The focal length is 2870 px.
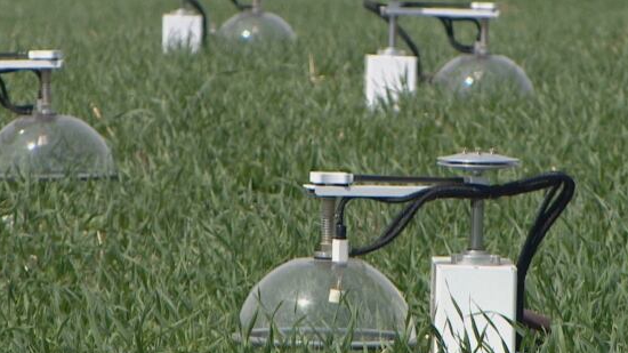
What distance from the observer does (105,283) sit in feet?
28.2

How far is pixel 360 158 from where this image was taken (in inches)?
484

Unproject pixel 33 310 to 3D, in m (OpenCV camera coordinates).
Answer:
(-0.76, 0.36, 7.78)

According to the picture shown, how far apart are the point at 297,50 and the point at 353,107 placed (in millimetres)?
5177

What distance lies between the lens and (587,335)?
7.23 m

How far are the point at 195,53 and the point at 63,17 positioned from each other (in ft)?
38.4

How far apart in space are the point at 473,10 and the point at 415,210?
8671 millimetres

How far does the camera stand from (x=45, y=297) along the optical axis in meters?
8.00

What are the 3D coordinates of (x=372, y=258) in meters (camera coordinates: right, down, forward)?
(0.18, 0.25, 8.91)

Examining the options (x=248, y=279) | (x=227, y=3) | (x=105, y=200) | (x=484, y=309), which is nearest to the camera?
(x=484, y=309)

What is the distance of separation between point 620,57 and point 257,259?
11.5m

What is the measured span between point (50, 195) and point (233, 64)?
8.14 meters

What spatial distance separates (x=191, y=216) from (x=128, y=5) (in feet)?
86.8

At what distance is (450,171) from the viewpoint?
37.1ft

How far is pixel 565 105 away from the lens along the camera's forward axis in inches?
591

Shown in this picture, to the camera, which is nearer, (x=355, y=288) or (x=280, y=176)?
(x=355, y=288)

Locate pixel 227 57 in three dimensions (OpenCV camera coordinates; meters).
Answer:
(-0.57, -0.78, 18.86)

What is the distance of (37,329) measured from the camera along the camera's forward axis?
23.6 feet

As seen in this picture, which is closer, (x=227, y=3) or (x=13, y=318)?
(x=13, y=318)

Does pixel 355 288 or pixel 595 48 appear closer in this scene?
pixel 355 288

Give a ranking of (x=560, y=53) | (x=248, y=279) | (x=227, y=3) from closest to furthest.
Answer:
1. (x=248, y=279)
2. (x=560, y=53)
3. (x=227, y=3)

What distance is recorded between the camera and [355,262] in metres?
6.77

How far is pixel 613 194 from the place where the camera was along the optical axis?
10617mm
